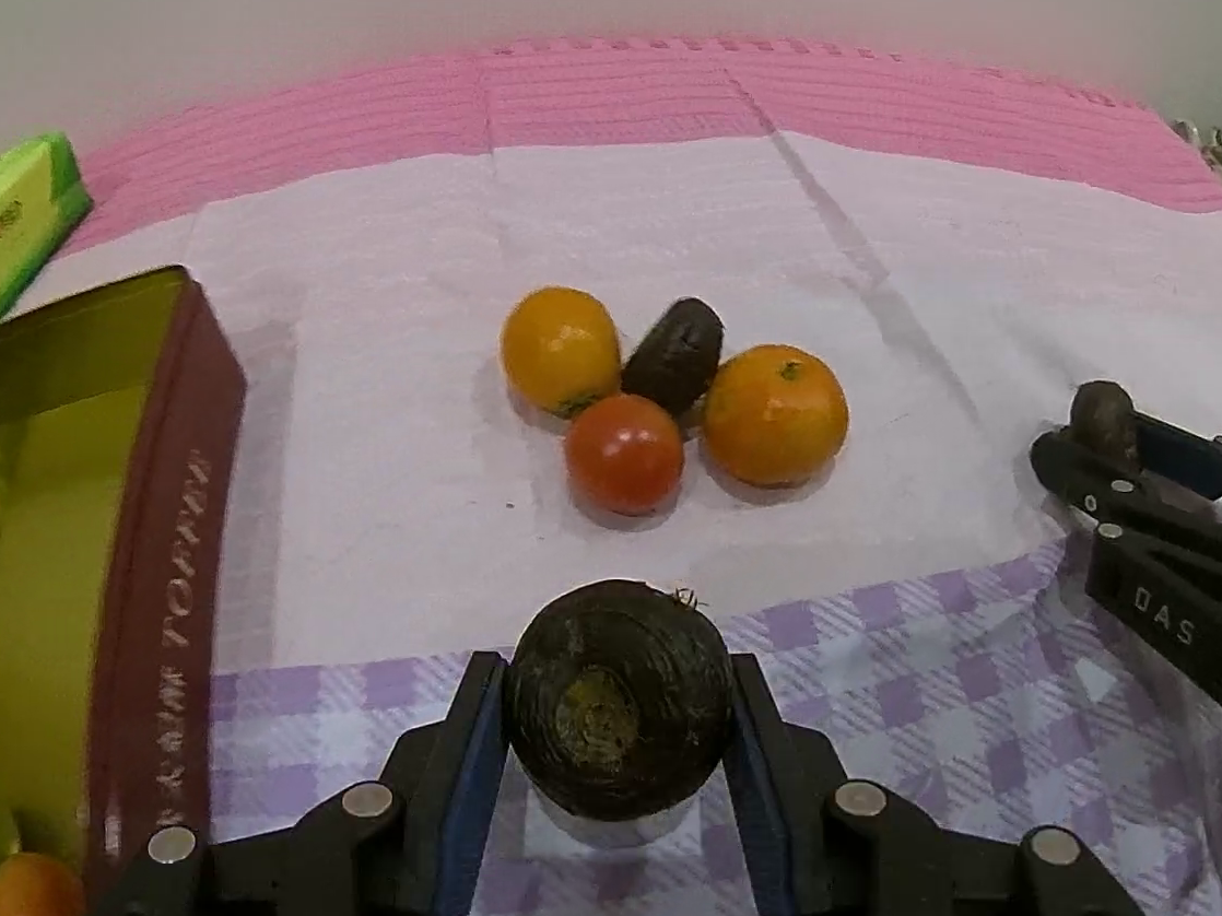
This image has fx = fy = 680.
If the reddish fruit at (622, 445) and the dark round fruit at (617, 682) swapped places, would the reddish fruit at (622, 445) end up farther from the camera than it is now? No
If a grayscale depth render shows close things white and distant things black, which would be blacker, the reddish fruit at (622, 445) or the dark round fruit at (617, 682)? The reddish fruit
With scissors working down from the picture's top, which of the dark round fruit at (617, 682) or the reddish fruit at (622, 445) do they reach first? The reddish fruit
